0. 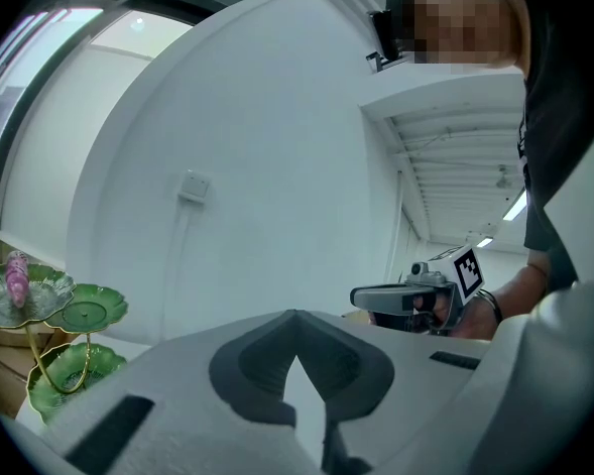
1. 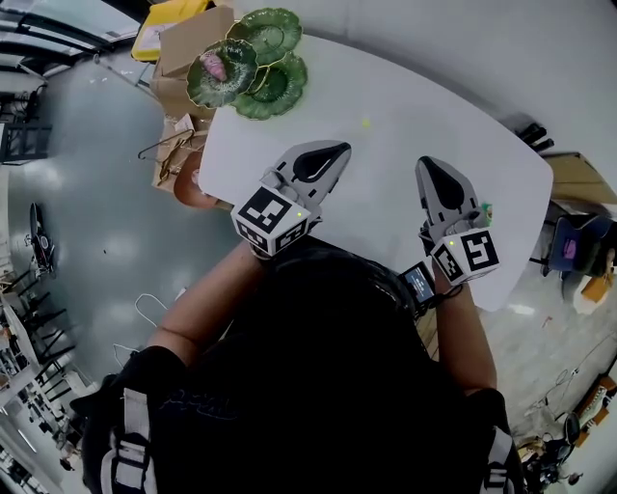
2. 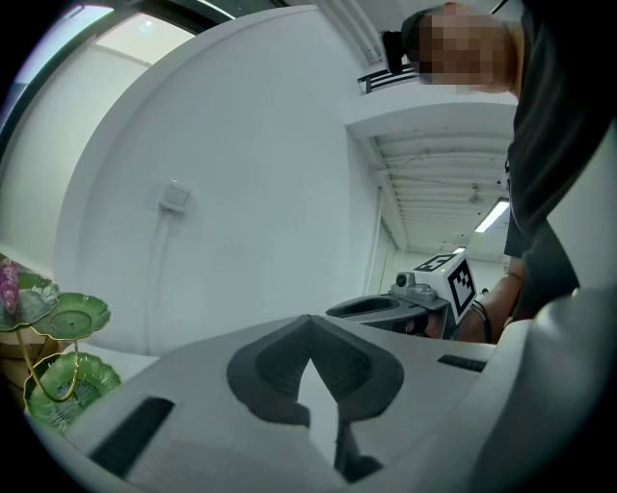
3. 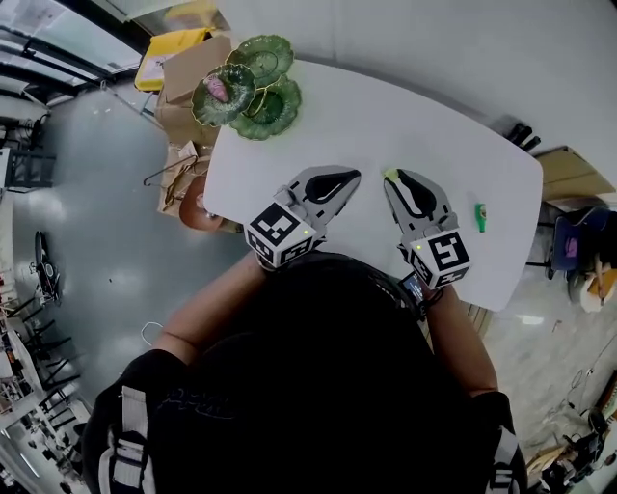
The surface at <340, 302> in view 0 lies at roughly 103.9 cm from the camera.
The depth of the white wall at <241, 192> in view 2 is 54.1 cm.
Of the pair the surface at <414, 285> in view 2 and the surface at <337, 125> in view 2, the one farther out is the surface at <337, 125> in view 2.
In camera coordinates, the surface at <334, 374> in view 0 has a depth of 6.6 cm.
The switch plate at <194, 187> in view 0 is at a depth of 40.5 cm.
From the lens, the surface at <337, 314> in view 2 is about 16.9 cm away.
